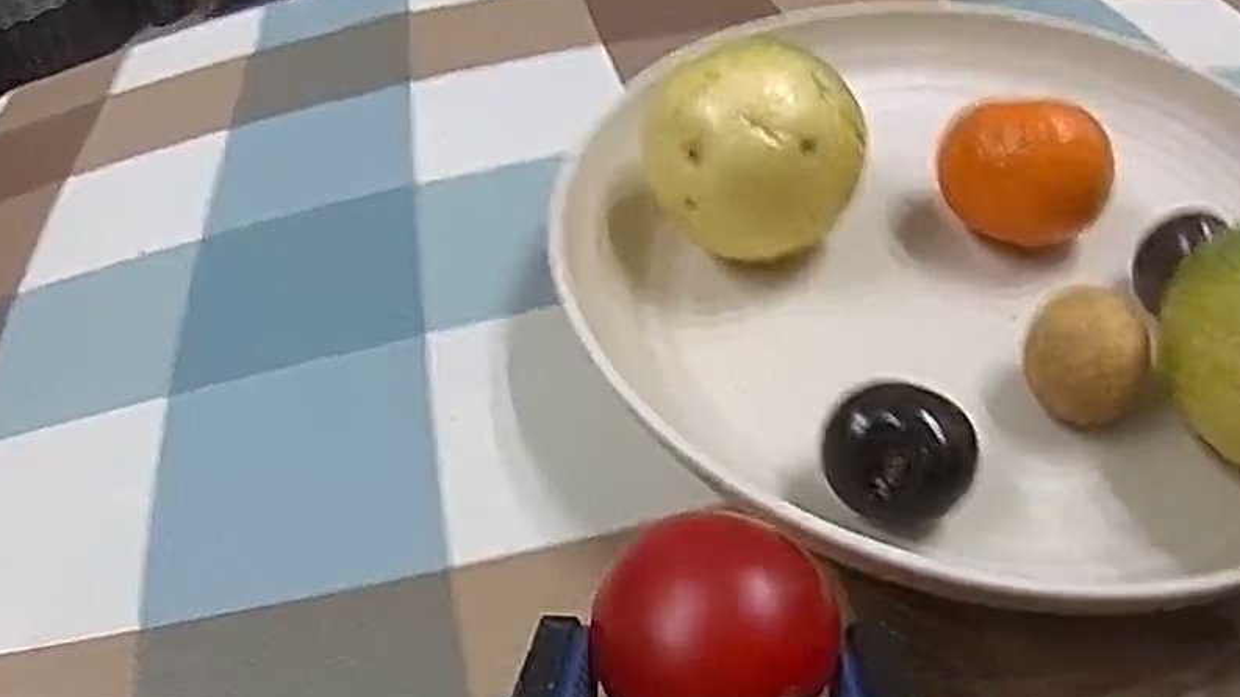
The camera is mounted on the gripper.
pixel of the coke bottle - Not found
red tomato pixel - column 716, row 632
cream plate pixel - column 584, row 233
